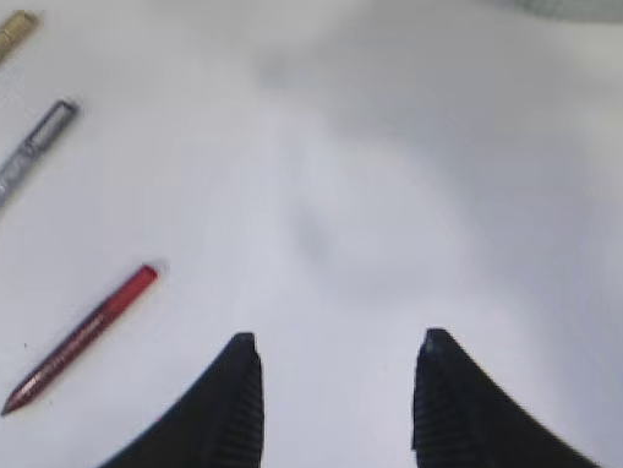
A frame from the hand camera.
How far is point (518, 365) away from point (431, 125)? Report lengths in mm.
142 millimeters
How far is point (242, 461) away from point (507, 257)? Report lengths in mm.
261 millimeters
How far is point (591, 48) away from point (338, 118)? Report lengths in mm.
143 millimeters
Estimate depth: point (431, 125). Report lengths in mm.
337 millimeters
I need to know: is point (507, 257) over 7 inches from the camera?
yes
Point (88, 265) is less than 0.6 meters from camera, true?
yes
